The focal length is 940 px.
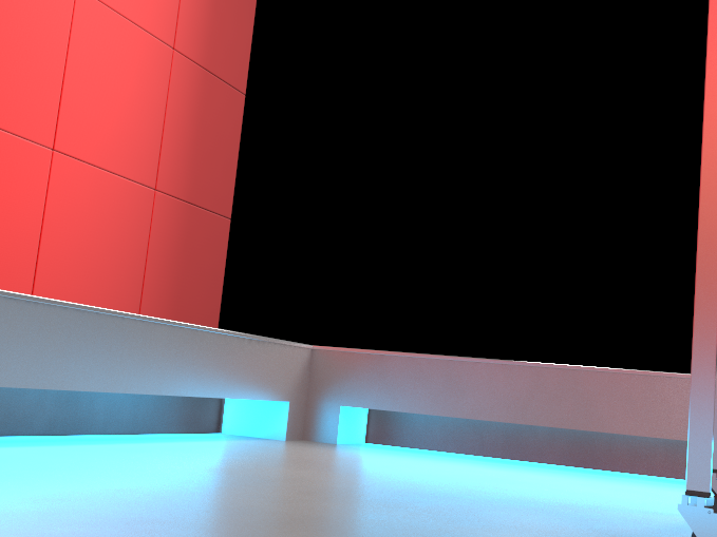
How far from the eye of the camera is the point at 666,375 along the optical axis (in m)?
2.16

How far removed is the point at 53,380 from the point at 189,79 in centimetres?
194

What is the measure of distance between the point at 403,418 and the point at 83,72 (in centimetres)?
141

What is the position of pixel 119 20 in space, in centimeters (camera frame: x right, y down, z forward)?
(-75, -79, 299)

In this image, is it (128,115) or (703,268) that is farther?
(128,115)

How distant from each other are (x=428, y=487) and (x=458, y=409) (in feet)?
2.74

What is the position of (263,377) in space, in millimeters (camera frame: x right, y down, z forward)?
(-231, 265, 2293)

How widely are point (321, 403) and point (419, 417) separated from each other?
0.29 metres

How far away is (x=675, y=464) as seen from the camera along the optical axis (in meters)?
2.31

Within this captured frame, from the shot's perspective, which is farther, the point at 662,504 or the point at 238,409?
the point at 238,409

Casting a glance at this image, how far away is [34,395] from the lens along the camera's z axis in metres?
1.87

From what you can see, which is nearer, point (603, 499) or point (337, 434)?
point (603, 499)

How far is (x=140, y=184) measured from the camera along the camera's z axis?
313 cm

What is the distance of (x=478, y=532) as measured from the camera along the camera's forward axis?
42.1 inches

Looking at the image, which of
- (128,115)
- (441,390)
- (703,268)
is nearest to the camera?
(703,268)

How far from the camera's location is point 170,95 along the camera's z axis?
3.25 meters

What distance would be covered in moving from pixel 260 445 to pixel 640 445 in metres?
0.96

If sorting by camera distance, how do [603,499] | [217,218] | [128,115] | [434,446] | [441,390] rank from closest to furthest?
1. [603,499]
2. [441,390]
3. [434,446]
4. [128,115]
5. [217,218]

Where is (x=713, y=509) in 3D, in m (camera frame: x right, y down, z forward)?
(0.37, 0.25, 0.96)

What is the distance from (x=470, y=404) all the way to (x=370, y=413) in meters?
0.41

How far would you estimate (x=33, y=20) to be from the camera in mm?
2652

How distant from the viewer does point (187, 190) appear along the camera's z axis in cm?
337

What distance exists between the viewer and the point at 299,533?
950 mm
